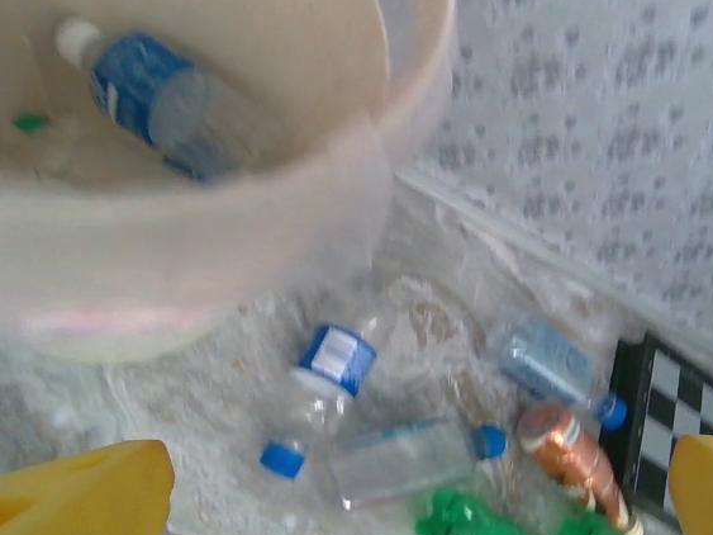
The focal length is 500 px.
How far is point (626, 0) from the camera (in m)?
0.35
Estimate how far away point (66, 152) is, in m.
0.34
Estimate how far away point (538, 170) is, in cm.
52.1
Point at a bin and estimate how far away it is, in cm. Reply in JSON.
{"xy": [117, 275], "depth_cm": 13.1}
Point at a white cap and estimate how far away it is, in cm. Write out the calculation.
Location: (77, 32)
Endpoints: (64, 58), (86, 21)
Size in the image = sqrt((86 - 64)^2 + (58 - 21)^2) = 43 px
Physical size ≈ 2.9 cm
Depth = focal length * physical size / size in the image = 500 * 2.9 / 43 = 33.7 cm
